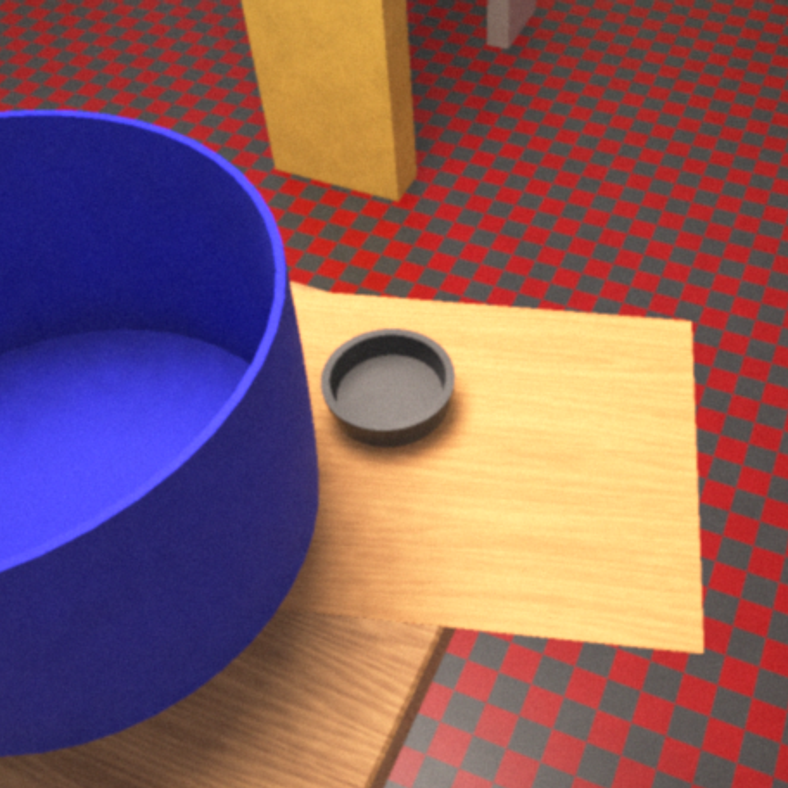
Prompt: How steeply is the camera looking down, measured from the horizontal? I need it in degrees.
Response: 50

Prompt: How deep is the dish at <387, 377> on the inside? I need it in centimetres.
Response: 1.4

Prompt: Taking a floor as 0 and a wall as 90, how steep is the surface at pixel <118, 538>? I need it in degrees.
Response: 90

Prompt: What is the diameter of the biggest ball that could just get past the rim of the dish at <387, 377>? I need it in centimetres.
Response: 6.0

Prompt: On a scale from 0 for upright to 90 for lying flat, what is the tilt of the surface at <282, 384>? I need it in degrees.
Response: 0

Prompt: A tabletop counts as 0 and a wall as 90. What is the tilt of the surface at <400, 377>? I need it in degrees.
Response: 0

